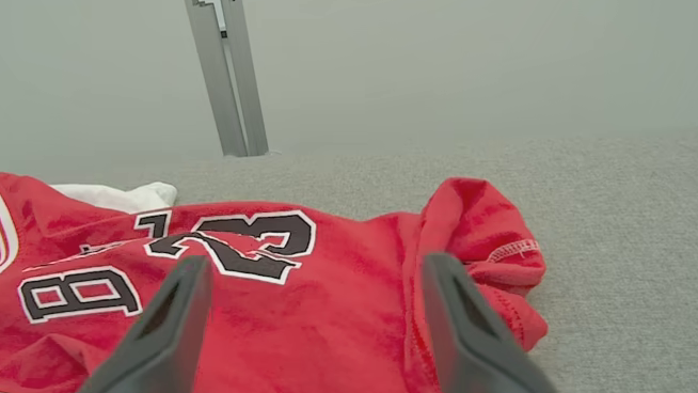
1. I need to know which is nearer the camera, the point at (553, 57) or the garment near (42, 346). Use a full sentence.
In the comparison between the point at (553, 57) and the garment near (42, 346), the closer to the camera is the garment near (42, 346).
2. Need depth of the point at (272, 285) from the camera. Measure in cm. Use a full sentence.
From the look of it, the point at (272, 285) is 24.5 centimetres from the camera.
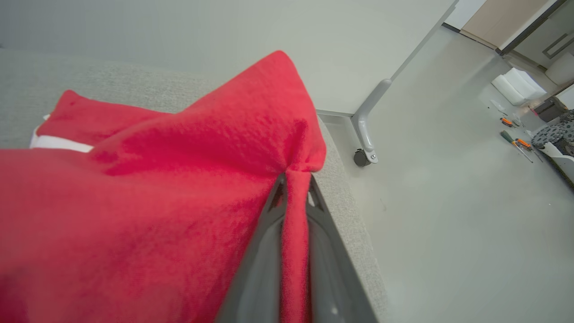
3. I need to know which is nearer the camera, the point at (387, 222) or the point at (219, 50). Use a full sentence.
In the comparison between the point at (387, 222) and the point at (219, 50), the closer to the camera is the point at (219, 50).
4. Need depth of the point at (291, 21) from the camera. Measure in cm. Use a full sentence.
From the look of it, the point at (291, 21) is 49.0 centimetres from the camera.
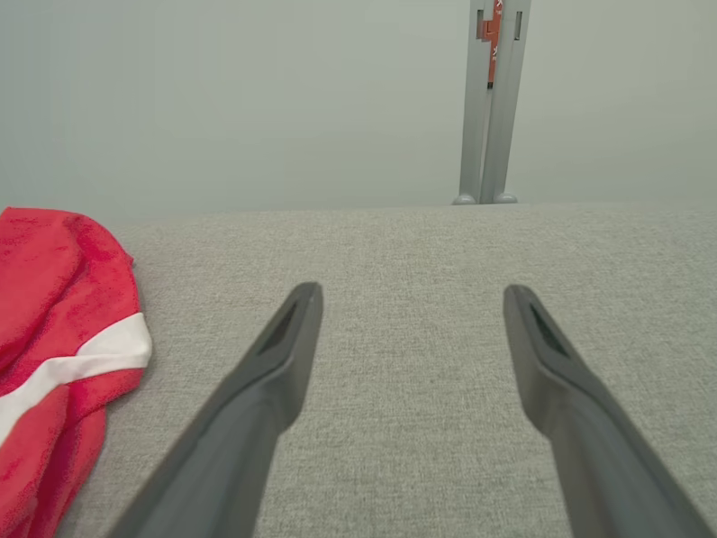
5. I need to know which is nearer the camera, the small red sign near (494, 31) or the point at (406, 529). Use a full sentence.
In the comparison between the small red sign near (494, 31) and the point at (406, 529), the closer to the camera is the point at (406, 529).
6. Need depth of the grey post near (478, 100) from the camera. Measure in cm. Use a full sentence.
From the look of it, the grey post near (478, 100) is 62.6 centimetres from the camera.
